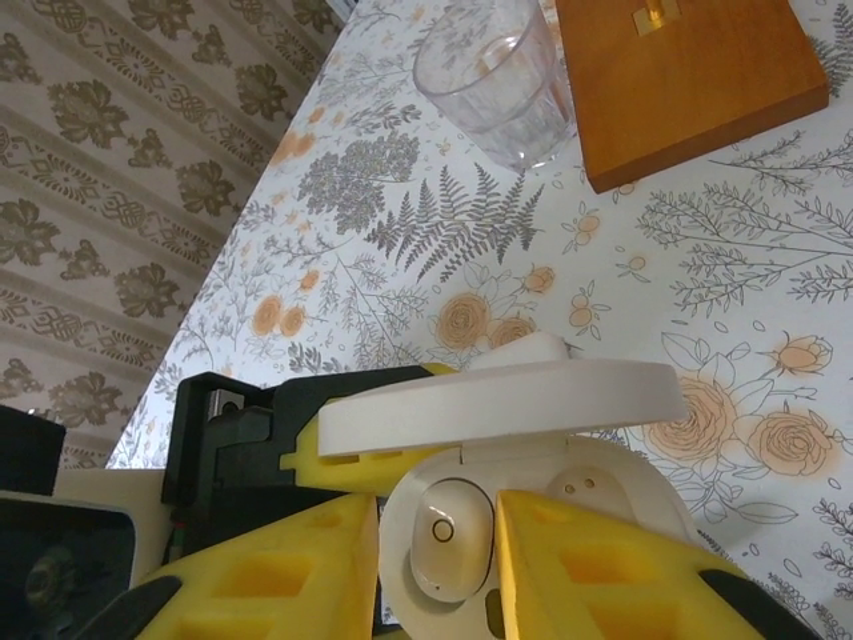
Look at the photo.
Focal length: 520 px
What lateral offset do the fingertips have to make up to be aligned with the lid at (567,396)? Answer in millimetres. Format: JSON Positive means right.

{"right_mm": 17}

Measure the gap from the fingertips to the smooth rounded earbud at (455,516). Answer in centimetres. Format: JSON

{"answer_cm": 0.5}

